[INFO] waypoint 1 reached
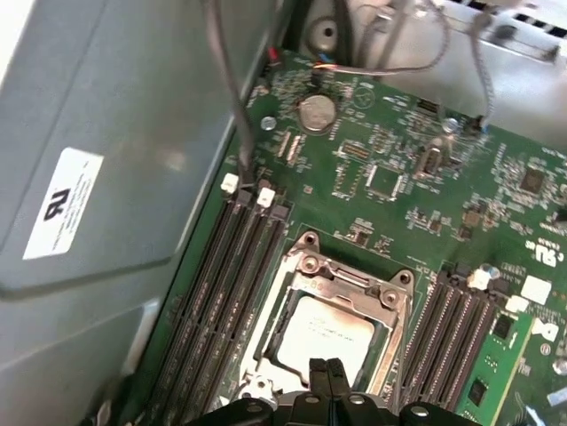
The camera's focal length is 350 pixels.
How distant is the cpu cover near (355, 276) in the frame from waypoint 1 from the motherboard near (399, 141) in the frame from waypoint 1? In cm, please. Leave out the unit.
7.6
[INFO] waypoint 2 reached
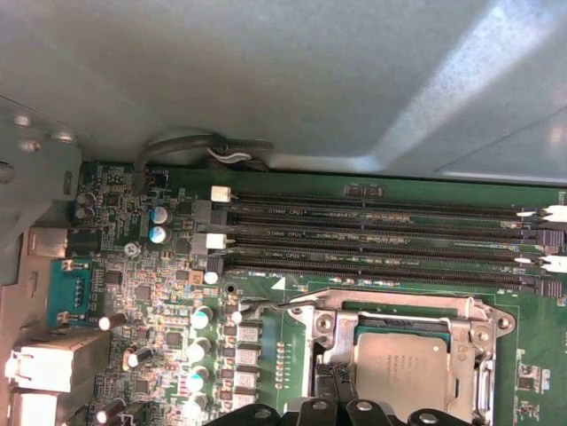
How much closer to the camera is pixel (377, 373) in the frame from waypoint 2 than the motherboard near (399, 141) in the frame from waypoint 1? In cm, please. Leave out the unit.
3.6
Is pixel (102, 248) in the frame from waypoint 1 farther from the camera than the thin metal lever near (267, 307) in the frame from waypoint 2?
no
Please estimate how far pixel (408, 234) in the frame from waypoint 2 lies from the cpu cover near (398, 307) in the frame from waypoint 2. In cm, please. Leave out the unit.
3.4
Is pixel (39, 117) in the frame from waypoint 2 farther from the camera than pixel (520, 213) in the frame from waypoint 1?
no
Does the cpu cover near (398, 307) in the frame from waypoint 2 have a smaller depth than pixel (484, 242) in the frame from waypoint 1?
yes
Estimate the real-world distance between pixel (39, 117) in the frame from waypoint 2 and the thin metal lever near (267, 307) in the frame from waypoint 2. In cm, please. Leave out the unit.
11.2
